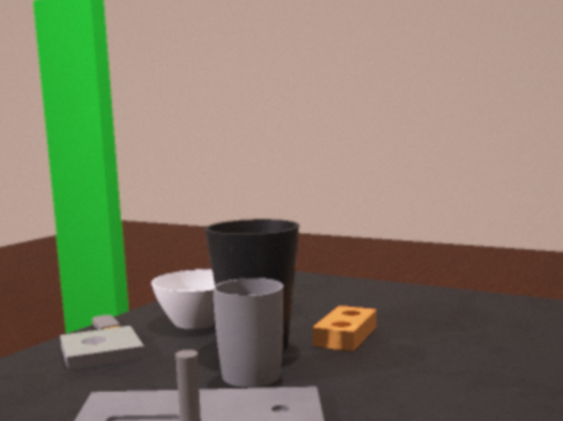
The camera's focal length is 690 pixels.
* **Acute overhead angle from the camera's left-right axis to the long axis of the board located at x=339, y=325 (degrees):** 67 deg
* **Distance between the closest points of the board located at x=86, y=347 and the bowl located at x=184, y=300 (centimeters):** 3.9cm
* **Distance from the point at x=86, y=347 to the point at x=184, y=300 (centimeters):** 10.3cm
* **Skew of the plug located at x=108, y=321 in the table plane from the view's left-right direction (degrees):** 62 deg
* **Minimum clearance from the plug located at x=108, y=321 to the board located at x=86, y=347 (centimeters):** 1.4cm
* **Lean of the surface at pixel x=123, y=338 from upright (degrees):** 90 deg
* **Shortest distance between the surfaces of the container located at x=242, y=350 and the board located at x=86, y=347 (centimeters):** 7.9cm
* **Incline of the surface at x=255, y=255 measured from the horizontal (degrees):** 83 deg
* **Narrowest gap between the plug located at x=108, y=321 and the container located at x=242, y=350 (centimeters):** 14.5cm
